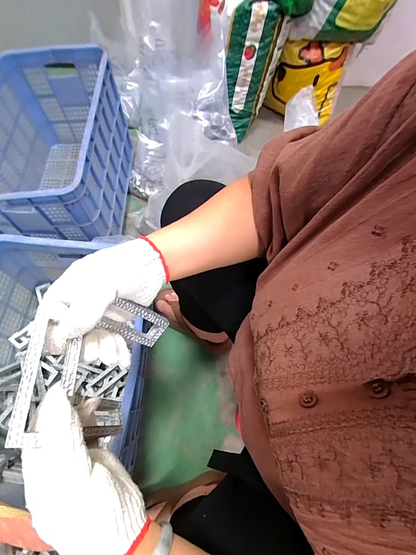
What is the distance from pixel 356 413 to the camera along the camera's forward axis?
0.539ft

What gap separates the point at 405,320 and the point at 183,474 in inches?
26.03

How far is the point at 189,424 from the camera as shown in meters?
0.640

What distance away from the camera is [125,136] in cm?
90.5

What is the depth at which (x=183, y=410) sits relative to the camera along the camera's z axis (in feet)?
2.141

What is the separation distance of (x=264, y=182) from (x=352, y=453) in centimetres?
25.8

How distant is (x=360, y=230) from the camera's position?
0.195 m

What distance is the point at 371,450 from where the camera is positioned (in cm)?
14.7

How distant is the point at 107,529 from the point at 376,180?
308mm

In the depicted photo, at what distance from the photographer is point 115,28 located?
1057mm

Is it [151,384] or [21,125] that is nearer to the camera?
[151,384]

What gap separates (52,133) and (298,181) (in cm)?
105.3

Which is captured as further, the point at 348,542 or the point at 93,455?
the point at 93,455

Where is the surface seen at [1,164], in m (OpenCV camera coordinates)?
(-0.616, -0.322, 0.747)

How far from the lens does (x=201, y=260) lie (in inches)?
12.09

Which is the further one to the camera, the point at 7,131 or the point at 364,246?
the point at 7,131

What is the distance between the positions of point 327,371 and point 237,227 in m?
0.182

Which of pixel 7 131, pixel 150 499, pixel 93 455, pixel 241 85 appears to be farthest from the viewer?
pixel 241 85

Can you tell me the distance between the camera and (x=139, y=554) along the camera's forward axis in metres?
0.153

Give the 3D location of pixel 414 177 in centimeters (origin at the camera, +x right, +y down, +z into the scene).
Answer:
(11.7, -5.3, 17.5)

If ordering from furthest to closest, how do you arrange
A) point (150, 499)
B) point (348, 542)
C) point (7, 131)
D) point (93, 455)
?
1. point (7, 131)
2. point (150, 499)
3. point (93, 455)
4. point (348, 542)

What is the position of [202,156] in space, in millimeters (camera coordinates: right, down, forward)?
(-24, -287, 698)

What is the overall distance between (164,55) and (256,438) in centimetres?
119.7
